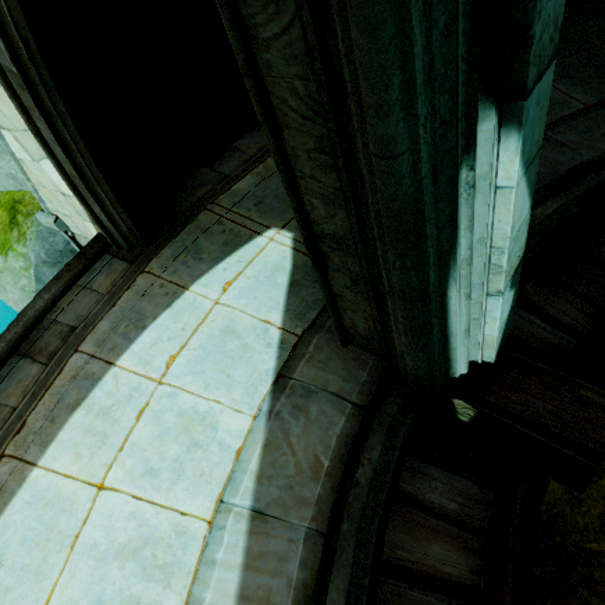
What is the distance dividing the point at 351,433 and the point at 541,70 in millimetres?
2253

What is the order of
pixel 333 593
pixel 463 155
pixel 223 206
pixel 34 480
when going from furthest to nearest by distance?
1. pixel 223 206
2. pixel 34 480
3. pixel 333 593
4. pixel 463 155

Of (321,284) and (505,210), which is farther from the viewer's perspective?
(321,284)

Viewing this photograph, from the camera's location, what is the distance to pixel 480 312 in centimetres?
267

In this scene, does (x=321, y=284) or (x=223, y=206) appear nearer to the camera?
(x=321, y=284)

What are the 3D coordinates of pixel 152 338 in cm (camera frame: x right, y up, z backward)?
(-134, -31, -393)

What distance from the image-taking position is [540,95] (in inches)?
67.9

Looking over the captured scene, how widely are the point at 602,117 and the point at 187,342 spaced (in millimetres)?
4314

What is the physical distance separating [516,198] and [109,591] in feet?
10.5

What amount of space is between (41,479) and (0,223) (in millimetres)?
4482

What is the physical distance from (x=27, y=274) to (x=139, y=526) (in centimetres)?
472

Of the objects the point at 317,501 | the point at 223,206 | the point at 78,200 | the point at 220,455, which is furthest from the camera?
the point at 223,206

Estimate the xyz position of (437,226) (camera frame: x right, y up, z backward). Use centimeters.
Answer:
(58, 34, -193)

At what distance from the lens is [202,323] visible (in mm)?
3886

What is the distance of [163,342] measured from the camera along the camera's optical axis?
387 cm

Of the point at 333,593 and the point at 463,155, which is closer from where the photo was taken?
the point at 463,155

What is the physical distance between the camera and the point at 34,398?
387 cm

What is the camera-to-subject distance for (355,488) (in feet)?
8.89

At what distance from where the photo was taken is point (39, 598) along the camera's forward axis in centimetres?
286

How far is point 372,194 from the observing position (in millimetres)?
1799

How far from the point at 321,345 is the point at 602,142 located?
122 inches

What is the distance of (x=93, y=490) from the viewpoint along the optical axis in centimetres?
321

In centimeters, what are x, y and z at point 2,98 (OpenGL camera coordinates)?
(-252, 172, -356)
